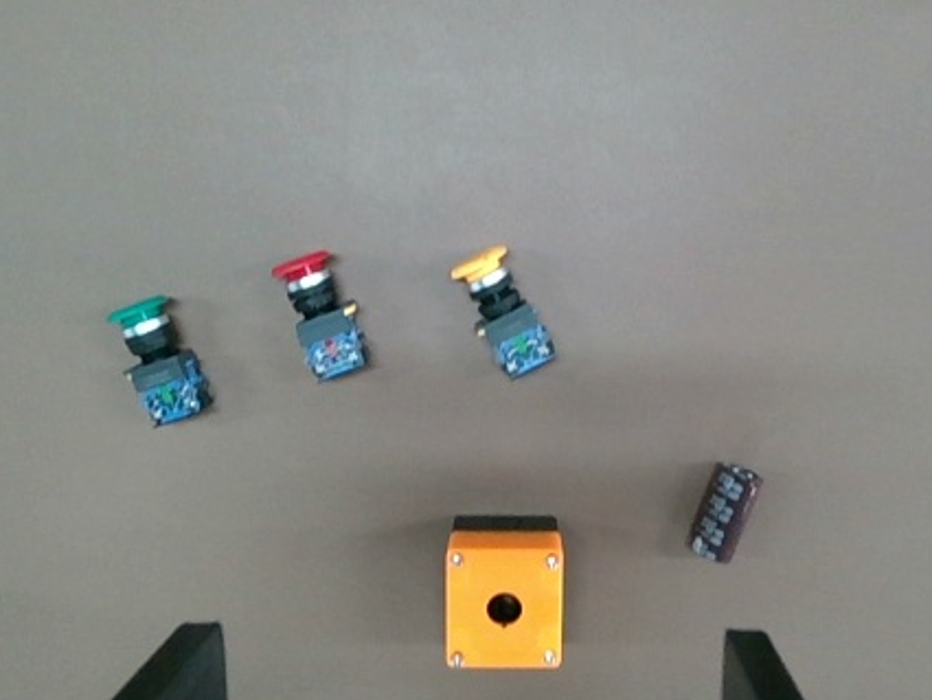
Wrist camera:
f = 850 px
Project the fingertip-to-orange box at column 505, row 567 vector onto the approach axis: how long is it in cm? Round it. I'd say 35 centimeters.
